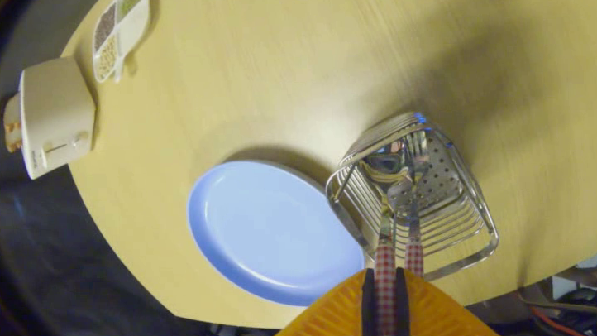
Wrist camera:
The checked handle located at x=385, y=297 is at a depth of 4.3 in.
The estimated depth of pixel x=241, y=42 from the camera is 9.7 in.
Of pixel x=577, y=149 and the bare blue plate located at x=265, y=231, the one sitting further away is the bare blue plate located at x=265, y=231.
